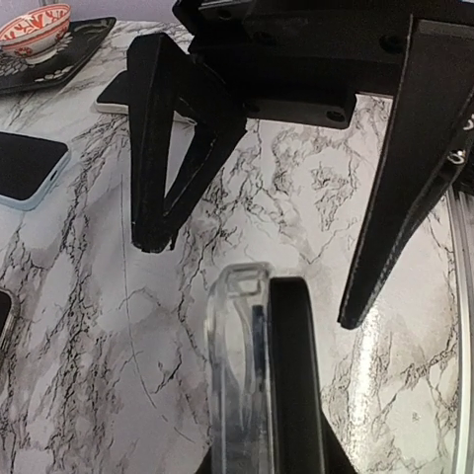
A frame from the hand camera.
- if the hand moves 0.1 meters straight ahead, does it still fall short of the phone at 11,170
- yep
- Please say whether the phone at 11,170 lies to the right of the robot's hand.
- nope
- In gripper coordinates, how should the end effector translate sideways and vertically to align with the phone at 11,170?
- 0.238 meters to the left / 0.051 meters up
